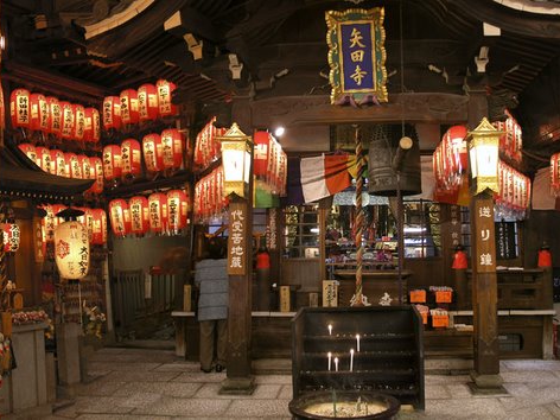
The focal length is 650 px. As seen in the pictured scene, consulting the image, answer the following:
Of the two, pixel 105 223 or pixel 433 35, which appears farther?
pixel 105 223

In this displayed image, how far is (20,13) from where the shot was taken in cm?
1657

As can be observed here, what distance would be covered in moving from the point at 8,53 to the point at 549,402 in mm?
14176

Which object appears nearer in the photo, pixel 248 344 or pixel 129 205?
pixel 248 344

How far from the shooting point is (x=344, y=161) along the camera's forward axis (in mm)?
14325

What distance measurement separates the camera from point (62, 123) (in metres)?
17.0

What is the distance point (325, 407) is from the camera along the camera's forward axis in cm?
633

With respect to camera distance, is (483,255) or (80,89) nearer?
(483,255)

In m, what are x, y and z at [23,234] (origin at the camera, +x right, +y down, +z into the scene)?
(-5.44, 0.52, 14.58)

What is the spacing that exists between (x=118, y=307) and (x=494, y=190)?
1168 centimetres

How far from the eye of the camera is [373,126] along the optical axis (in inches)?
522

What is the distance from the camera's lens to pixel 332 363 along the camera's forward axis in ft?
29.5

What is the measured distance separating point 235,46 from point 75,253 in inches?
175

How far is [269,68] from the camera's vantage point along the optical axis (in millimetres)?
11414

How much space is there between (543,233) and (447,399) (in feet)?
21.3

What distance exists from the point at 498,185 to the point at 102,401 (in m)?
7.27

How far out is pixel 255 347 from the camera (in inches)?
476

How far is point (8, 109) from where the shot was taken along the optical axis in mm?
16159

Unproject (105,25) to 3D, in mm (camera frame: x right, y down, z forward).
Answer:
(-2710, -2900, 10547)

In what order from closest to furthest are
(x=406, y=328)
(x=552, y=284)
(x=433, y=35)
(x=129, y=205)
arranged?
(x=406, y=328)
(x=433, y=35)
(x=552, y=284)
(x=129, y=205)

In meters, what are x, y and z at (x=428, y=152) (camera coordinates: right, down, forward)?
(3.46, -1.33, 14.68)

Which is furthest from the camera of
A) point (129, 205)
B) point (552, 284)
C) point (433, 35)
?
point (129, 205)

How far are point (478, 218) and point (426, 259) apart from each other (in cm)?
470
